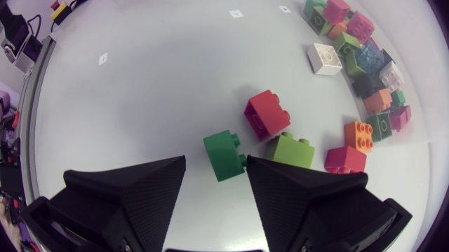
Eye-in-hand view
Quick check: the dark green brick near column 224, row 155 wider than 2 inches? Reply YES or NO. NO
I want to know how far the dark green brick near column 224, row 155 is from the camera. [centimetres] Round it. The dark green brick near column 224, row 155 is at a depth of 12 centimetres.
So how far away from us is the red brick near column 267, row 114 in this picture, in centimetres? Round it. From the lens, the red brick near column 267, row 114 is about 11 centimetres away.
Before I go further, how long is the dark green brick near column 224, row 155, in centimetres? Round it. From one end to the other, the dark green brick near column 224, row 155 is roughly 3 centimetres.
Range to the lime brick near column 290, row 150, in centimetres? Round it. The lime brick near column 290, row 150 is at a depth of 10 centimetres.
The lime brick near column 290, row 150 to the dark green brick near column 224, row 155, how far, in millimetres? Straight-line distance, the lime brick near column 290, row 150 to the dark green brick near column 224, row 155: 48 millimetres.
